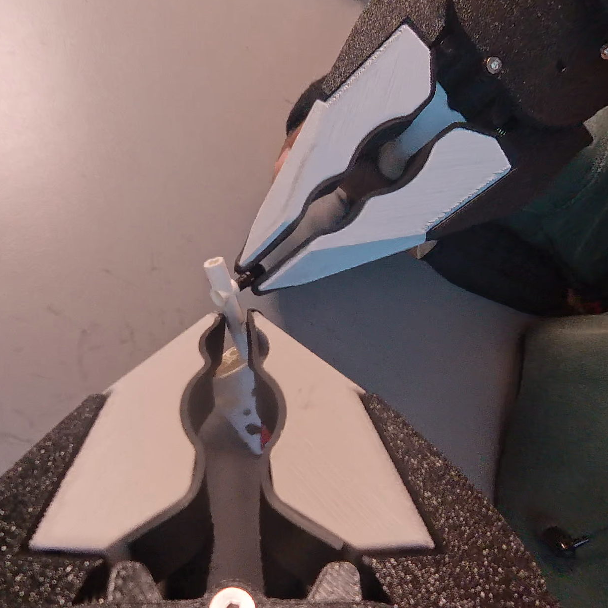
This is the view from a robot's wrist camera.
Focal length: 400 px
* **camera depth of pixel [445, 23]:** 16.7 cm
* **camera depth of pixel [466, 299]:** 32.2 cm
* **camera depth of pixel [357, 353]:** 23.1 cm
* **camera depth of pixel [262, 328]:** 12.3 cm
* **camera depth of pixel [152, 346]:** 16.0 cm
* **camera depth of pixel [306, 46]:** 32.4 cm
